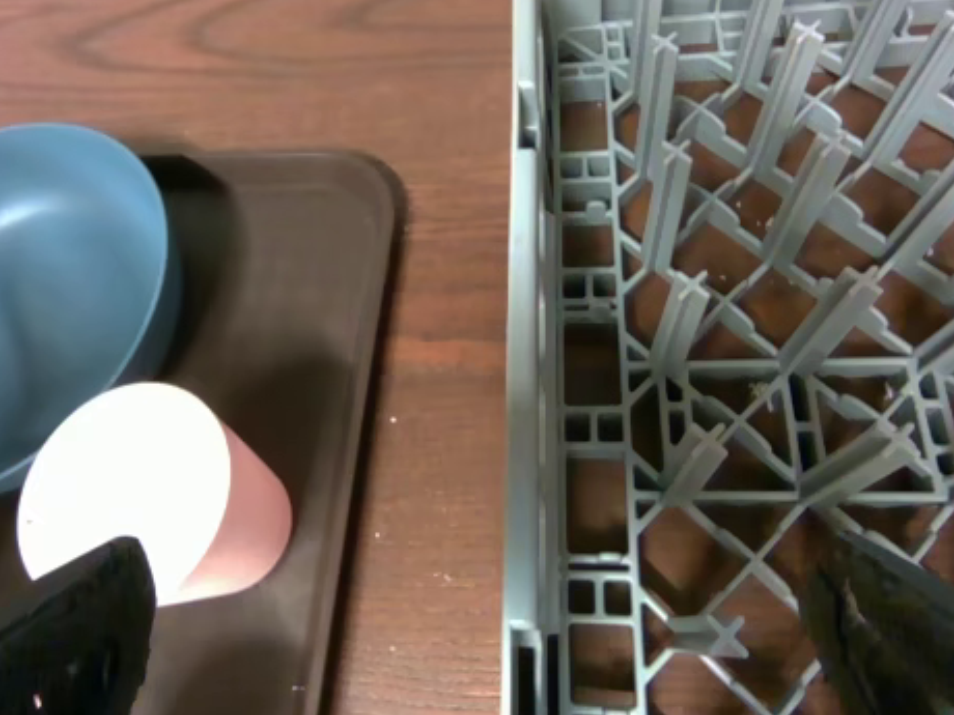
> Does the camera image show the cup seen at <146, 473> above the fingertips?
Yes.
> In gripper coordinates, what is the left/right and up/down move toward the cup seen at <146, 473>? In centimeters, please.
Aligning the claw with the cup seen at <146, 473> in the gripper frame takes 10.9 cm left and 6.1 cm down.
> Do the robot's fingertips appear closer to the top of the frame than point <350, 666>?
Yes.
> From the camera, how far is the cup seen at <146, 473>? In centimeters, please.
The depth at the cup seen at <146, 473> is 22.6 cm.
